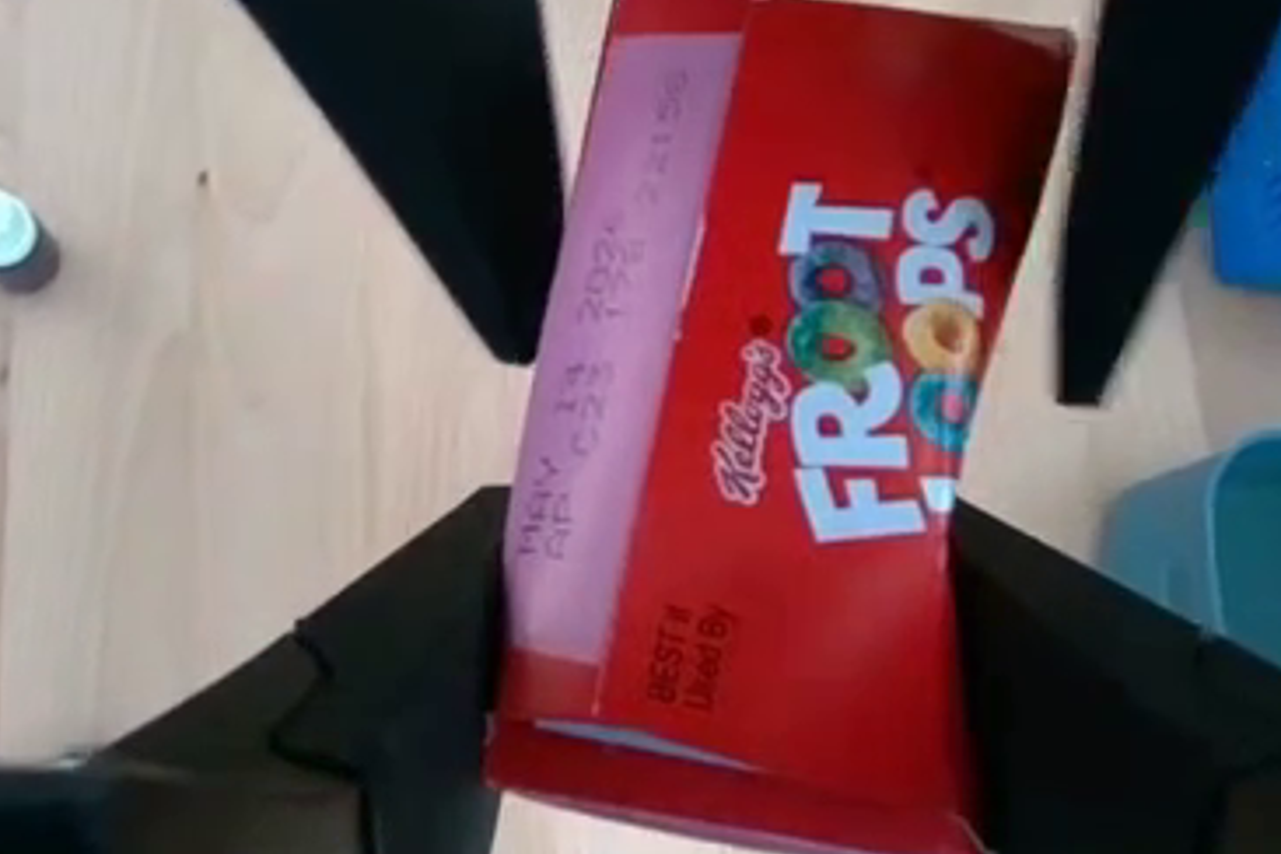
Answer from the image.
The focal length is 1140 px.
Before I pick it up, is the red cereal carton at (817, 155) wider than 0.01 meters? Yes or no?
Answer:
Yes
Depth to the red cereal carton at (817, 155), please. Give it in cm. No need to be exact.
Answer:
The red cereal carton at (817, 155) sits about 9 centimeters away.
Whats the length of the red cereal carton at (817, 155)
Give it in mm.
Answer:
around 68 millimeters
